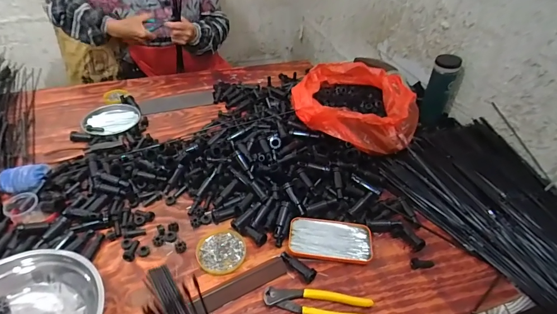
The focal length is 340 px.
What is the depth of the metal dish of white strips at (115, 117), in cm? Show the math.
Edges: (81, 125), (141, 114)
Actual span ≈ 15.9 cm
Span in pixels = √((141 − 81)² + (125 − 114)²) = 61 px
Distance from the camera = focal length × actual span ÷ span in pixels = 340 × 15.9 ÷ 61 = 88.6 cm
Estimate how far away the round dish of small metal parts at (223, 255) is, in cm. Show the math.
Edges: (195, 252), (246, 252)
Actual span ≈ 8.9 cm
Span in pixels = 246 − 195 = 51 px
Distance from the camera = focal length × actual span ÷ span in pixels = 340 × 8.9 ÷ 51 = 59.3 cm
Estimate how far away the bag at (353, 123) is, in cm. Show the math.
Edges: (292, 87), (411, 139)
Actual span ≈ 30.4 cm
Span in pixels = √((411 − 292)² + (139 − 87)²) = 130 px
Distance from the camera = focal length × actual span ÷ span in pixels = 340 × 30.4 ÷ 130 = 79.5 cm
